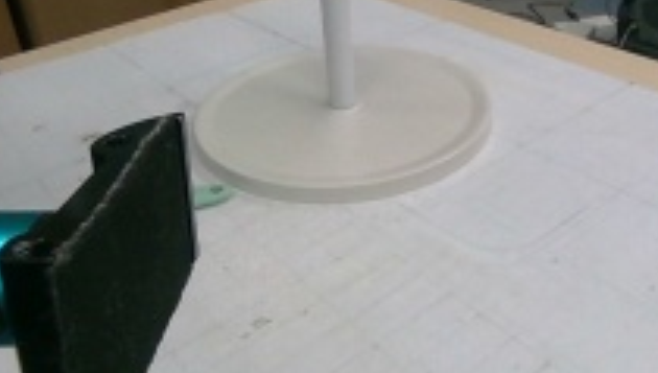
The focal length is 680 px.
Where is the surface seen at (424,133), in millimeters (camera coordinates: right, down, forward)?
(62, -35, 437)

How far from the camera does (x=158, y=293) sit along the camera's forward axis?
0.088 m

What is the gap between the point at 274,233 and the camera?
0.386m

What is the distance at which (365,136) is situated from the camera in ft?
1.451

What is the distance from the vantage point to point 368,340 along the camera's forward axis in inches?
12.35

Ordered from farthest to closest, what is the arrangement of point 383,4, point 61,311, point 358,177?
1. point 383,4
2. point 358,177
3. point 61,311

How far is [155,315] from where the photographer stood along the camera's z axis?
0.087 metres

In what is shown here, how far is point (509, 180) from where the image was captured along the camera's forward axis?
40.7cm

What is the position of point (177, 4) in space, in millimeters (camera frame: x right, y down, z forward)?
(-445, -537, 1990)

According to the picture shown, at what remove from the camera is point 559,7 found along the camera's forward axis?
243.8 cm

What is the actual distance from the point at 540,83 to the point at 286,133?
0.202m

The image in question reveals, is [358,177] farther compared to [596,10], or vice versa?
[596,10]

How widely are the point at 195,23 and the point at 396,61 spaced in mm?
244

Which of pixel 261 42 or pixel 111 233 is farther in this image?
pixel 261 42

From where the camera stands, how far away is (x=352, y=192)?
400 mm

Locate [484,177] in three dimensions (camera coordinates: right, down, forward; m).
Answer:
(0.095, -0.006, 0.411)

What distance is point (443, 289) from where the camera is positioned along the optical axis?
335mm

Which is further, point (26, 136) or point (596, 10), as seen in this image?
point (596, 10)

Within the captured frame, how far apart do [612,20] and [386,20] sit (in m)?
1.895

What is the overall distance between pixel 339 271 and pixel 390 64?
22.9 cm

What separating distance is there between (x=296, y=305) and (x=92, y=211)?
26.9 cm

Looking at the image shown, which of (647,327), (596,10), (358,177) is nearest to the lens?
(647,327)
